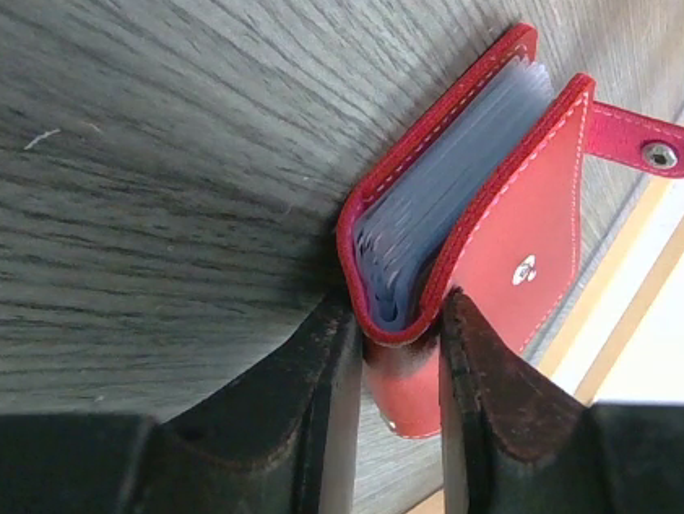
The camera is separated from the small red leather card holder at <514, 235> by 15 centimetres.
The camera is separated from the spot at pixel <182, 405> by 13 centimetres.
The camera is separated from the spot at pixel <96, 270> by 9 centimetres.
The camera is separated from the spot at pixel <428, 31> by 12 centimetres.
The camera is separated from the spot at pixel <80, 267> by 9 centimetres.
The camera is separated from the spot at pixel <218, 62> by 9 centimetres.
